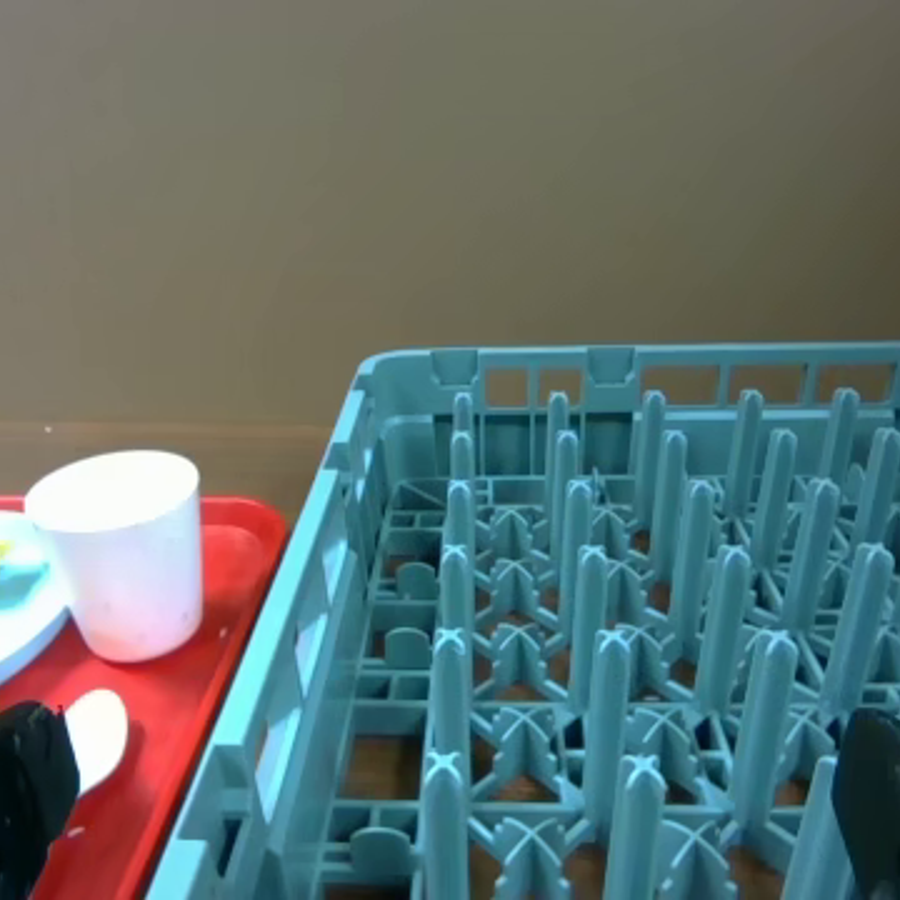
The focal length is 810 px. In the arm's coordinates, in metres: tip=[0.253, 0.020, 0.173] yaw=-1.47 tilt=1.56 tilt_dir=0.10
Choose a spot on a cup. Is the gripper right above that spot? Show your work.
Cup: at (113, 508)
Where the gripper would land: below the picture
Gap right in the picture ≈ -0.157 m
Gap up in the picture ≈ 0.251 m
Picture right, in the arm's axes = (cos(yaw), sin(yaw)) = (cos(-1.47), sin(-1.47)) = (0.101, -0.995)
Picture up, in the arm's axes = (-sin(yaw), cos(yaw)) = (0.995, 0.101)
Move = gap right × picture right + gap up × picture up = -0.157 × (0.101, -0.995) + 0.251 × (0.995, 0.101) = (0.234, 0.182) m
Target = tip + move = (0.253, 0.020) + (0.234, 0.182) = (0.487, 0.202) m
Length of the move = √(0.234² + 0.182²) = 0.296 m
Lined up (within 0.02 m)? 0.296 ≥ 0.02, so no
